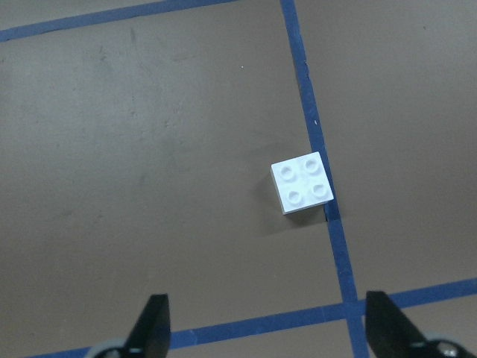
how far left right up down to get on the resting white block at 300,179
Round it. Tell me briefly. It needs 3 centimetres to the right and 5 centimetres up.
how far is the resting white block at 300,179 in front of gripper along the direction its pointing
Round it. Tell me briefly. 6 centimetres in the pointing direction.
